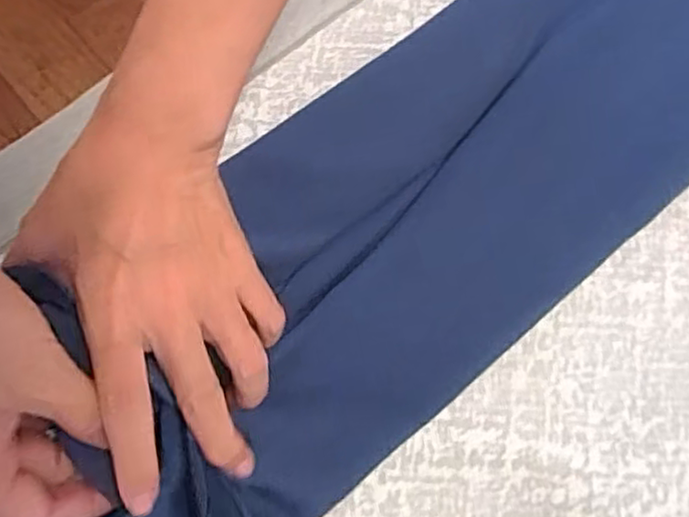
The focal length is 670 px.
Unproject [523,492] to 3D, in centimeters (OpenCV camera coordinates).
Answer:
(9.0, 11.5, 34.6)

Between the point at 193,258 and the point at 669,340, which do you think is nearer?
the point at 193,258

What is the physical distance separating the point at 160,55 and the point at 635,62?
283 mm

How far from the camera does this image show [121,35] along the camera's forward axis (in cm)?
100.5

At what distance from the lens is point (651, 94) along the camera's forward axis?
1.269 feet

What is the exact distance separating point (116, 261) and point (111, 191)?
0.03 meters

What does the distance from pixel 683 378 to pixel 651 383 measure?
18 millimetres

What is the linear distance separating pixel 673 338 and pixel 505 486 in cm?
12.4

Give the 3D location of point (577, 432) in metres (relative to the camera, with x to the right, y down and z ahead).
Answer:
(0.121, 0.088, 0.353)

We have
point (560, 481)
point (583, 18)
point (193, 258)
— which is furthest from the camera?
point (583, 18)

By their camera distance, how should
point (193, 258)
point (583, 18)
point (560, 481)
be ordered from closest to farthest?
point (193, 258) → point (560, 481) → point (583, 18)

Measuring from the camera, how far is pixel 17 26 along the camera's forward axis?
1031 mm

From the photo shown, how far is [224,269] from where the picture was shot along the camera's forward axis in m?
0.31

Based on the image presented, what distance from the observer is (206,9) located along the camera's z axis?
0.26m

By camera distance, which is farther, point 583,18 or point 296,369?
point 583,18

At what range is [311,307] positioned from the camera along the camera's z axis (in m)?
0.35

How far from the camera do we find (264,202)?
36.7 cm

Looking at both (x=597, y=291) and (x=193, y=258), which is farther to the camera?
(x=597, y=291)

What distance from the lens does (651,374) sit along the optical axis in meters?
0.36

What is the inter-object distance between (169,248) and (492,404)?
18.2 centimetres

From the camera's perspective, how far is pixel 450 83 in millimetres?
388

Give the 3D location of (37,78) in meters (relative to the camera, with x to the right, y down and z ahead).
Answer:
(-0.463, -0.278, 1.008)

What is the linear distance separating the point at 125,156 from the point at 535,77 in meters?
0.24
